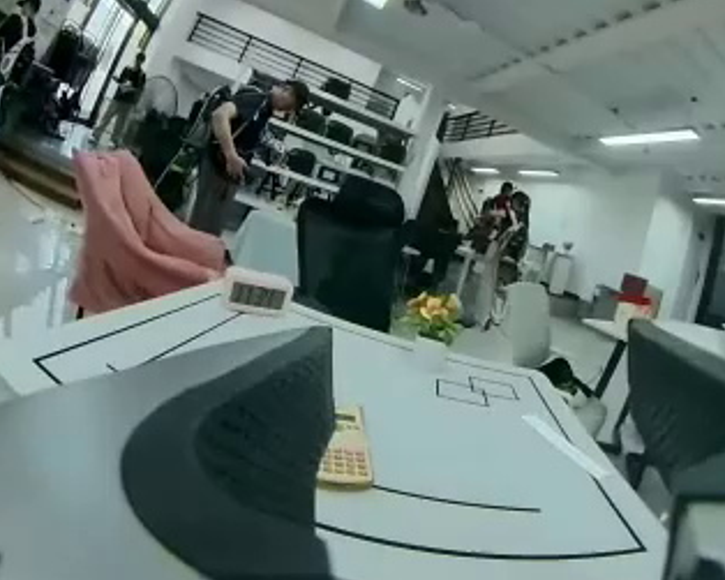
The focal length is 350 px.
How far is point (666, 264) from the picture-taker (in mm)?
3669

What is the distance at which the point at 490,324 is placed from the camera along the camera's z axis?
398.8 cm

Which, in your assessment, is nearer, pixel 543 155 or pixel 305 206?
pixel 305 206

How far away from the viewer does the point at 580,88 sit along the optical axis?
271.8 cm

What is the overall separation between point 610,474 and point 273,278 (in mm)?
700

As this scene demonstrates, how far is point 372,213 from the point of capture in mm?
1432

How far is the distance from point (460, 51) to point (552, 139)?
1.883 metres

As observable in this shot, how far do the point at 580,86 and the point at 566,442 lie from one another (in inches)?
144.20

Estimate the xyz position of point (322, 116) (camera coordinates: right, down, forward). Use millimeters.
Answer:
(-504, -1731, 3429)

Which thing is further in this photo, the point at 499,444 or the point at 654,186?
the point at 654,186

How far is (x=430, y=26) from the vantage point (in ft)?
9.060

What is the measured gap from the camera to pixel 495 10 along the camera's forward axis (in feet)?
6.895

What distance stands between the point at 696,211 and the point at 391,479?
5.623 m

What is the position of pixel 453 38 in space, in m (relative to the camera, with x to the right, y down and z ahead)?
(0.776, -2.499, 2.817)

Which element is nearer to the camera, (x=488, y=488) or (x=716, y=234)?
(x=488, y=488)

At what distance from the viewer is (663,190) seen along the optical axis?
3.376 m

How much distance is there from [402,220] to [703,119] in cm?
360.8

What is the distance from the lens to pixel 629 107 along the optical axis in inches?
103.60

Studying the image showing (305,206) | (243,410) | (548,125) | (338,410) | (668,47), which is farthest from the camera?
(548,125)

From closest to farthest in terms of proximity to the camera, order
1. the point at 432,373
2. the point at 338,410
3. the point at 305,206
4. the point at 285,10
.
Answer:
the point at 338,410 < the point at 432,373 < the point at 305,206 < the point at 285,10

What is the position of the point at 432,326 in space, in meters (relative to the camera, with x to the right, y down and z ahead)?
(0.134, 0.076, 0.707)

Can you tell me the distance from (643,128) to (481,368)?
421.2cm

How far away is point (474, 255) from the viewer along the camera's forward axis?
3823mm
